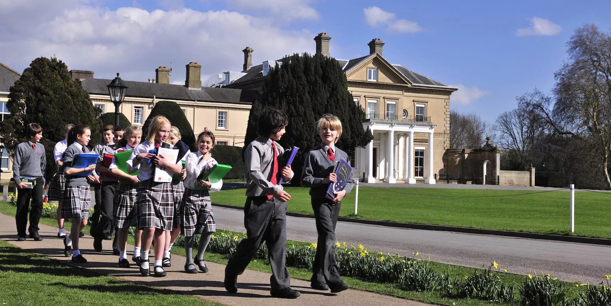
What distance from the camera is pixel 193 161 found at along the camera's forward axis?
7379 mm

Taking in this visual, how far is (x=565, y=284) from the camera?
22.7 feet

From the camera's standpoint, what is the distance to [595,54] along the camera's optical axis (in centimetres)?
5019

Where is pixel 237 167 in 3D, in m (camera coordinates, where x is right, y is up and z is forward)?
(-5.70, -1.24, 51.50)

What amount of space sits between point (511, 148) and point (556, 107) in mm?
26231

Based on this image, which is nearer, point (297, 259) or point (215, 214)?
point (297, 259)

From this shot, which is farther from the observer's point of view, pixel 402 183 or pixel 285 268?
pixel 402 183

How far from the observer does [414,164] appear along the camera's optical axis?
54.1m

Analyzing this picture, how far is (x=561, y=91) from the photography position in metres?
52.0

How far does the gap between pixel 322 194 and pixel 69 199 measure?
13.4 feet

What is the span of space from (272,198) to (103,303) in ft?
6.01

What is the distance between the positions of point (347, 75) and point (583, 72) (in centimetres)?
1954

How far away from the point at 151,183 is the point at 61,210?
2.88 m

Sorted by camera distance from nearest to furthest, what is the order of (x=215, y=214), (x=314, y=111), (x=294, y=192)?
1. (x=215, y=214)
2. (x=294, y=192)
3. (x=314, y=111)

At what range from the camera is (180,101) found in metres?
54.3

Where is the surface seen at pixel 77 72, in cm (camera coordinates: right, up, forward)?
(-2081, 733, 5581)

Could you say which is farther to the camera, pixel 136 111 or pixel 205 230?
pixel 136 111

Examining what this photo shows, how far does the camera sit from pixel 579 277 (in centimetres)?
816

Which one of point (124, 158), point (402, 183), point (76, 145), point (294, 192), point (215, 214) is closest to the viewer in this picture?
point (124, 158)

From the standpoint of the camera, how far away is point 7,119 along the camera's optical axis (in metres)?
38.3

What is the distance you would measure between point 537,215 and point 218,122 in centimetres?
4002

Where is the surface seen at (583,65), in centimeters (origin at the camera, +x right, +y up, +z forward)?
(2296, 725, 5041)

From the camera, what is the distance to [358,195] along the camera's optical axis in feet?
105
